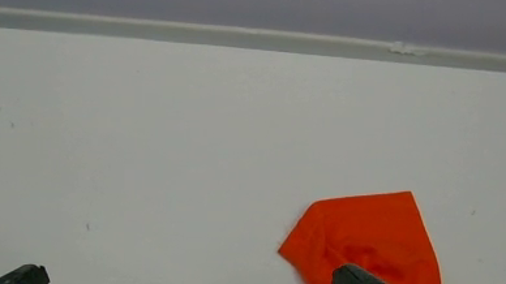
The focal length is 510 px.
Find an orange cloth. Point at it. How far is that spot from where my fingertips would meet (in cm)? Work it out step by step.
Where the fingertips would meet: at (190, 274), depth ≈ 14.9 cm
Orange cloth: at (377, 233), depth ≈ 46.4 cm
Forward = object depth − fingertip depth = 46.4 − 14.9 = 31.5 cm
Right of the fingertips ≈ 15.7 cm
Down from the fingertips ≈ -0.2 cm
Distance = √(forward² + right² + down²) = √(31.5² + 15.7² + (-0.2)²) = 35.2 cm
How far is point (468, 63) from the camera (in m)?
0.592
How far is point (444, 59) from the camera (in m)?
0.593
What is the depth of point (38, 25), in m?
0.595
